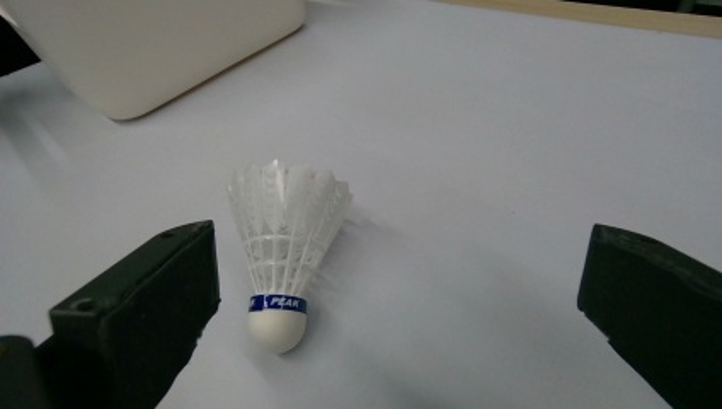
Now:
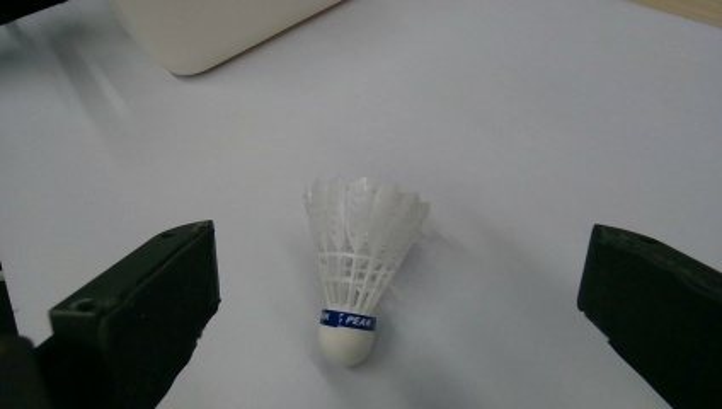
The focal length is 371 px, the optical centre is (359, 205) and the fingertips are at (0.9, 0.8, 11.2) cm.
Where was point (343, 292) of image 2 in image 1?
[267, 275]
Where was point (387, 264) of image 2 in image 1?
[310, 243]
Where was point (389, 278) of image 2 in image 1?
[316, 260]
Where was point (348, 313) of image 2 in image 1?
[273, 294]
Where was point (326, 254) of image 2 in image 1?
[248, 241]
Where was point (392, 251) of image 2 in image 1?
[313, 230]
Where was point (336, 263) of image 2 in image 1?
[258, 247]
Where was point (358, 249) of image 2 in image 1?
[277, 230]
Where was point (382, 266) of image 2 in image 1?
[304, 245]
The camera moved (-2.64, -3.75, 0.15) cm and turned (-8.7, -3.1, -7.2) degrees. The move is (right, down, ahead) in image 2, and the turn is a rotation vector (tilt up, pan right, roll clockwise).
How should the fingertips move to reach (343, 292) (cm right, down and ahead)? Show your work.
Same point in image 1: (267, 275)
Lens distortion: small
Corrected for the turn = (267, 275) rotated by (8.7, 3.1, 7.2) degrees = (285, 207)
Shift in y = 207 - 292 = -85 px
Pixels from centre = 207 - 205 = 2 px
Depth = (focal length * move down - pixels from centre * move ahead) / shift = (371 * (-3.75) - 2 * 0.15) / (-85) = (-1391.25 - 0.3) / (-85) = -1391.55 / (-85) = 16.4 cm
Right of the camera = (x - centre x) * depth / focal length = (343 - 359) * 16.4 / 371 = -0.7 cm
Down from the camera = (y - centre y) * depth / focal length = (292 - 205) * 16.4 / 371 = 3.8 cm
From the fingertips = (right, down, depth) - fingertips = (-0.7, 3.8, 16.4) - (0.9, 0.8, 11.2) = (-1.6, 3.0, 5.2) cm
Between the fingers? no
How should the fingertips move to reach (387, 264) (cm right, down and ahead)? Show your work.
Same point in image 1: (310, 243)
Lens distortion: small
Corrected for the turn = (310, 243) rotated by (8.7, 3.1, 7.2) degrees = (330, 181)
Shift in y = 181 - 264 = -83 px
Pixels from centre = 181 - 205 = -24 px
Depth = (focal length * move down - pixels from centre * move ahead) / shift = (371 * (-3.75) - (-24) * 0.15) / (-83) = (-1391.25 - (-3.6)) / (-83) = -1387.65 / (-83) = 16.7 cm
Right of the camera = (x - centre x) * depth / focal length = (387 - 359) * 16.7 / 371 = 1.3 cm
Down from the camera = (y - centre y) * depth / focal length = (264 - 205) * 16.7 / 371 = 2.7 cm
From the fingertips = (right, down, depth) - fingertips = (1.3, 2.7, 16.7) - (0.9, 0.8, 11.2) = (0.4, 1.9, 5.5) cm
Between the fingers? no
